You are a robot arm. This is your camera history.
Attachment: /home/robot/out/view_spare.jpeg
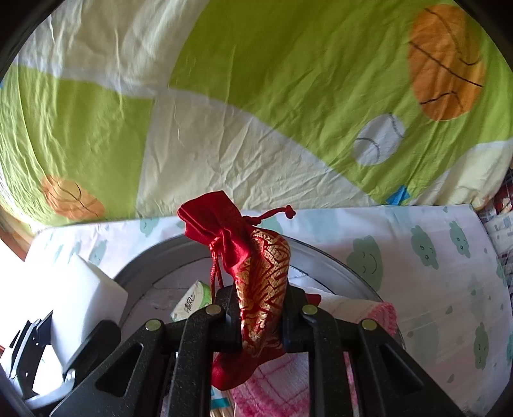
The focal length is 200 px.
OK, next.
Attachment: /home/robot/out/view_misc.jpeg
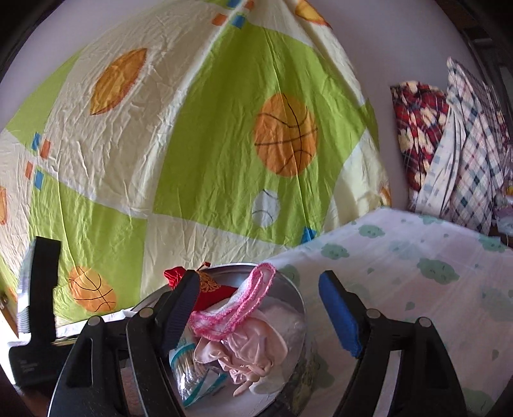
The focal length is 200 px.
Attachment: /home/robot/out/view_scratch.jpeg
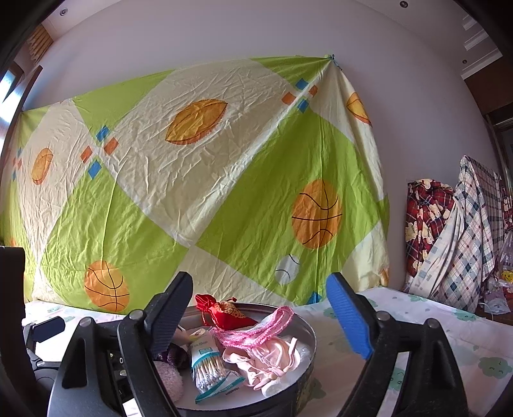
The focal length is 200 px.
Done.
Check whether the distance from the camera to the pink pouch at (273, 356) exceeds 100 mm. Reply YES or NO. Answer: YES.
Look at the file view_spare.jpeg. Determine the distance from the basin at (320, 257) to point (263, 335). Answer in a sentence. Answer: The 3D distance between the basin at (320, 257) and point (263, 335) comes to 91 mm.
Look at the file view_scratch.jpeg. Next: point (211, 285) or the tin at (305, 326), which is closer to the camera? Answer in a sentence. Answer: Comparing point (211, 285) and the tin at (305, 326), the smaller distance from the camera belongs to the tin at (305, 326).
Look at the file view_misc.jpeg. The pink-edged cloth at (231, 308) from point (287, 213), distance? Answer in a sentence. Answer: A string stretched from the pink-edged cloth at (231, 308) to point (287, 213) would measure 248 mm.
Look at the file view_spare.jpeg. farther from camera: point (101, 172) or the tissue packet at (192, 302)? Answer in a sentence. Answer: Measured from the camera, the farther of point (101, 172) and the tissue packet at (192, 302) is point (101, 172).
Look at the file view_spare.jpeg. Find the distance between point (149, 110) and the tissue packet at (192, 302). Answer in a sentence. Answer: The estimated distance from the tissue packet at (192, 302) to point (149, 110) is 184 mm.
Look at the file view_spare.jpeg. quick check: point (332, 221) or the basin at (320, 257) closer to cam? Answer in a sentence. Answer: Between point (332, 221) and the basin at (320, 257), the one closer to the camera is the basin at (320, 257).
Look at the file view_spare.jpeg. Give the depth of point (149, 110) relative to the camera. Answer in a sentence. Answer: From the lens, point (149, 110) is about 143 mm away.
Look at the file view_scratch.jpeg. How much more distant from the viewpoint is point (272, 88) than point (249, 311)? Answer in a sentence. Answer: The difference in camera distance, point (272, 88) minus point (249, 311), is 117 mm.
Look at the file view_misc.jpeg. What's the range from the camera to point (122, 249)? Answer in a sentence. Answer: From the lens, point (122, 249) is about 326 mm away.
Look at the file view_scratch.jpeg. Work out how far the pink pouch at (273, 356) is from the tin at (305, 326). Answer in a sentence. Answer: As the crow flies, the pink pouch at (273, 356) to the tin at (305, 326) is 71 mm.
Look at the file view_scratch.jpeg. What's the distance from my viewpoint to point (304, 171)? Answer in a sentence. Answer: The distance between the lens and point (304, 171) is 467 mm.
